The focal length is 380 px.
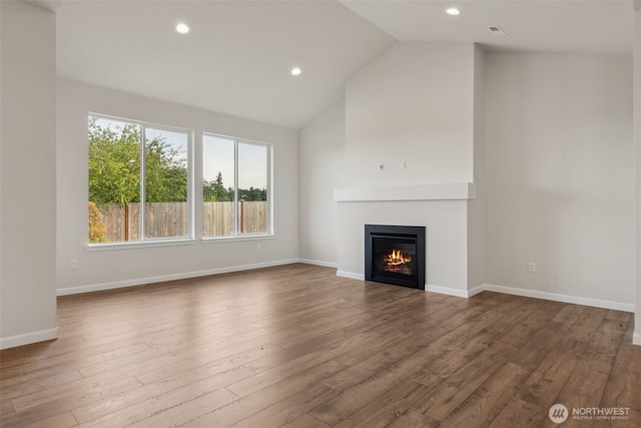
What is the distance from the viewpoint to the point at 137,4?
12.7 ft

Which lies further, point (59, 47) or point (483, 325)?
point (59, 47)

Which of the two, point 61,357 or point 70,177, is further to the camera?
point 70,177

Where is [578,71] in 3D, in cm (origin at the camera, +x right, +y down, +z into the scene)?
(294, -162, 427)

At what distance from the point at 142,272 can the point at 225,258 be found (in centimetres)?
141

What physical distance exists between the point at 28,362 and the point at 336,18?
464cm

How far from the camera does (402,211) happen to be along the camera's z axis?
531 centimetres

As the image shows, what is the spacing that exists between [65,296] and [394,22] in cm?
530

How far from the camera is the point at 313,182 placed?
7.43 metres

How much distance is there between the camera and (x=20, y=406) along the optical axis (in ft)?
6.86

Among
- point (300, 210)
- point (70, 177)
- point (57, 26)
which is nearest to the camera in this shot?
point (57, 26)

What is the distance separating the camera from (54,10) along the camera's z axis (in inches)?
123

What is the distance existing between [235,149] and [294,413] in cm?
544

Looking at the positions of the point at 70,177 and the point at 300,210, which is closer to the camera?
the point at 70,177

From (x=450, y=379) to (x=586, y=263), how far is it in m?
2.87

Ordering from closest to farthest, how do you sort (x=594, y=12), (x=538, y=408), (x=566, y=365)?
(x=538, y=408) → (x=566, y=365) → (x=594, y=12)

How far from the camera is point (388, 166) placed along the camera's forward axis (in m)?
5.52

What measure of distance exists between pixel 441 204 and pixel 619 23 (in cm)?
247

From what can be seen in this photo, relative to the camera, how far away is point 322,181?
7270 millimetres

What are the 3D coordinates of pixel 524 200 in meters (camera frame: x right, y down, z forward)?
(2.54, -0.16, 4.67)

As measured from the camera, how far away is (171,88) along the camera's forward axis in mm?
5391

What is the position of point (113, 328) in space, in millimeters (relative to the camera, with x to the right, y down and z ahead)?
(-1911, 1055, 3467)

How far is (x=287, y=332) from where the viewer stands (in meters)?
3.35
